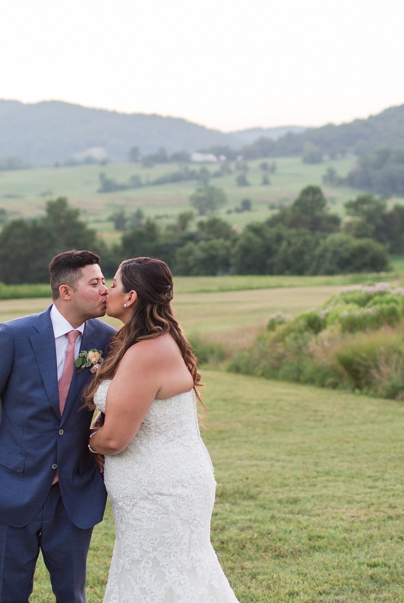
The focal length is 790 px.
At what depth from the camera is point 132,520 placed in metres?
3.93

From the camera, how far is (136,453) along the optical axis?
3889mm

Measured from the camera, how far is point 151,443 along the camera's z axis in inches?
153

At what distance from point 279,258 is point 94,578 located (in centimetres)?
4304

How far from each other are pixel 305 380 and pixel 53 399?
13203 mm

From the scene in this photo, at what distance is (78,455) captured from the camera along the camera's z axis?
13.1ft

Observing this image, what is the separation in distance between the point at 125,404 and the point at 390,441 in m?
7.98

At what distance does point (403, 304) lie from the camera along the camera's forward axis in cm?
1731

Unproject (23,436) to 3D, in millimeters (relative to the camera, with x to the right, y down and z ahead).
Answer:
(-852, 640, 3879)

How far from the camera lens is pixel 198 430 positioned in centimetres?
397

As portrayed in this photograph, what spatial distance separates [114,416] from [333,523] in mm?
4531

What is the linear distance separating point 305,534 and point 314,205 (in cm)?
5451

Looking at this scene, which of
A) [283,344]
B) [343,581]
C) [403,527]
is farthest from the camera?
[283,344]

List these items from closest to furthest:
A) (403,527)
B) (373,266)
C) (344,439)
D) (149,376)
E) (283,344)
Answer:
1. (149,376)
2. (403,527)
3. (344,439)
4. (283,344)
5. (373,266)

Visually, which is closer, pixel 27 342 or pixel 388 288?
pixel 27 342

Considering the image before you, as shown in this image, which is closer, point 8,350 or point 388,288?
point 8,350

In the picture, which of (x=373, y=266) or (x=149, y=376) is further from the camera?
(x=373, y=266)

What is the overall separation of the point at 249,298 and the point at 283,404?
2045 cm

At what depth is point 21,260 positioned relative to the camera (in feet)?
177

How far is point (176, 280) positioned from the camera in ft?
151

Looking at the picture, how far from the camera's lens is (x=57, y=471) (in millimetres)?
3935

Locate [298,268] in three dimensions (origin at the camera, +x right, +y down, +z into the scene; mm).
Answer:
(5952, -2069, 48651)

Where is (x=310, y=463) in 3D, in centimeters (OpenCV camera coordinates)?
(136, 202, 1011)
